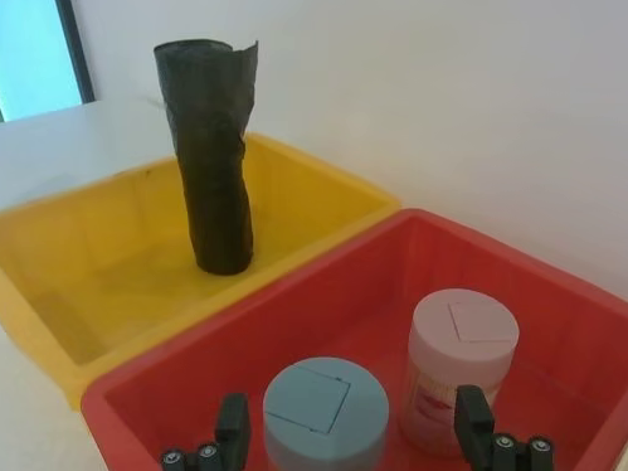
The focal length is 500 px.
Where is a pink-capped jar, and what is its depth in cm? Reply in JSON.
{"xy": [463, 335], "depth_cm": 21.9}
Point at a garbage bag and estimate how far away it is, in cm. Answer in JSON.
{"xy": [207, 78], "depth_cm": 28.4}
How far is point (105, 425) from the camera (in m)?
0.198
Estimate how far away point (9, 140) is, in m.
0.583
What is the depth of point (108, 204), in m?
0.369
